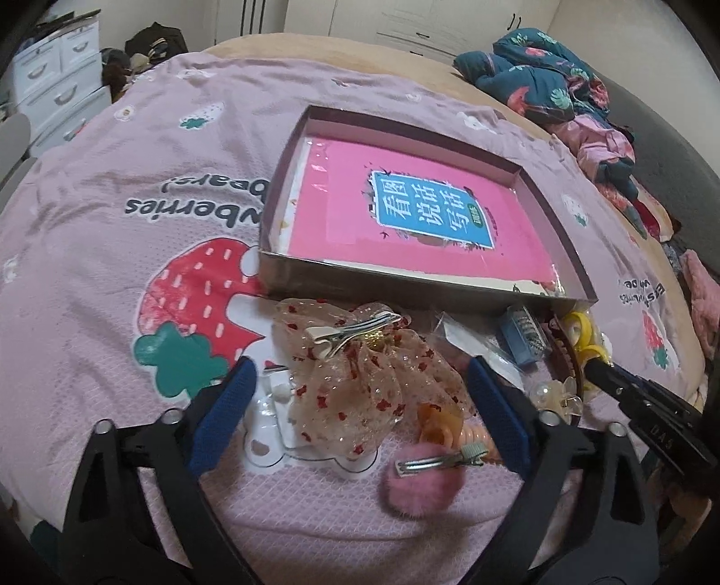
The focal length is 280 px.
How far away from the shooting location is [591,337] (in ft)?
0.54

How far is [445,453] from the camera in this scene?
0.378 ft

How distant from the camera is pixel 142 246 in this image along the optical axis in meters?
0.16

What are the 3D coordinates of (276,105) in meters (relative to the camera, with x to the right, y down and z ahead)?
(-0.111, -0.243, 0.302)

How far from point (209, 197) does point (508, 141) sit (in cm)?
55.1

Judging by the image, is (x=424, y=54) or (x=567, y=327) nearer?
(x=567, y=327)

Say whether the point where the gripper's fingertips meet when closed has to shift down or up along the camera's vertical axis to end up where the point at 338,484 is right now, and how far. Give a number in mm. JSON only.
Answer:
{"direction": "down", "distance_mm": 65}

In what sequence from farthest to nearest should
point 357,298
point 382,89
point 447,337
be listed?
point 382,89, point 357,298, point 447,337

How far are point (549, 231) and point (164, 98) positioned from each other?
1.925ft

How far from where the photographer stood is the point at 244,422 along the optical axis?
120 mm

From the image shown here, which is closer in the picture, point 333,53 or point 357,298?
point 357,298

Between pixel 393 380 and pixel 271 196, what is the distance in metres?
0.13

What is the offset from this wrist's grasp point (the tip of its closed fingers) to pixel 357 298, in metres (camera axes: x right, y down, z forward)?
(-0.001, -0.028, 0.041)

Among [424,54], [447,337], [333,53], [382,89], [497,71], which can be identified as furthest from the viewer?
[424,54]

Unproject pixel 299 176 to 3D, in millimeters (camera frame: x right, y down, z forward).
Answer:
(-56, -102, 239)

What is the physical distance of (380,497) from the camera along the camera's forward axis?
0.372ft

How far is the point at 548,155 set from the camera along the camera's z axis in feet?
1.60

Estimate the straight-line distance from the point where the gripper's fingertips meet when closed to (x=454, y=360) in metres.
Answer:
0.06

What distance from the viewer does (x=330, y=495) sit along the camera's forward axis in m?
0.11

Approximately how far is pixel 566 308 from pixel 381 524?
0.720 feet

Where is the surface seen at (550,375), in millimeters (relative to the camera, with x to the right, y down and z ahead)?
(158, 73, 182)

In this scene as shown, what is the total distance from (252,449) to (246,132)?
291 millimetres

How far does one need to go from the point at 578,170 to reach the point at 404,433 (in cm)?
82.1

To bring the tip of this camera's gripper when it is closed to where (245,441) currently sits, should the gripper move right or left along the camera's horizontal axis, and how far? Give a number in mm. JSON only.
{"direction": "left", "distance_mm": 57}

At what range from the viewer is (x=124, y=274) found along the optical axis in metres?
0.14

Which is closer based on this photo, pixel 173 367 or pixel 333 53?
pixel 173 367

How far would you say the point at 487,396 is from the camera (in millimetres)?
88
